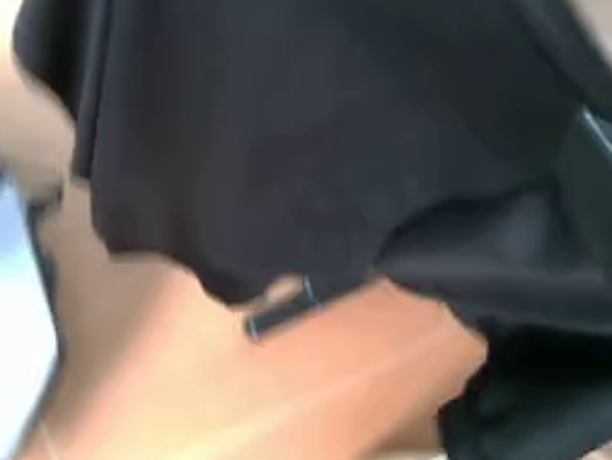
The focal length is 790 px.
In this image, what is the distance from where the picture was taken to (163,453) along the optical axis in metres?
1.211

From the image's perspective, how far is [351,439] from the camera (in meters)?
1.278

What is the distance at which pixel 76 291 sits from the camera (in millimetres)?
1203

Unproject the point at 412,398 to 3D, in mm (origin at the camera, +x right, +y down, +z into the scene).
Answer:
(167, 269, 1308)

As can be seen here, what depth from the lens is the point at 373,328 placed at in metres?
1.307

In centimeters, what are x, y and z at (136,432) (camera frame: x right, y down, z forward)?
(-26.3, 31.0, 120.5)

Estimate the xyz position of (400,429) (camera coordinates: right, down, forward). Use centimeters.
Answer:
(14.6, 31.6, 129.6)

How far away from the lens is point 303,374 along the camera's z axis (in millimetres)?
1272

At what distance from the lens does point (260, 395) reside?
1.253m

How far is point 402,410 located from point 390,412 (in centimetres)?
2.0

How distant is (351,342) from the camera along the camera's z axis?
1.295m

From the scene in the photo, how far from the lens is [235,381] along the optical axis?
124.8 centimetres

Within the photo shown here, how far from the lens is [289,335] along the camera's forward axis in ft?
4.181
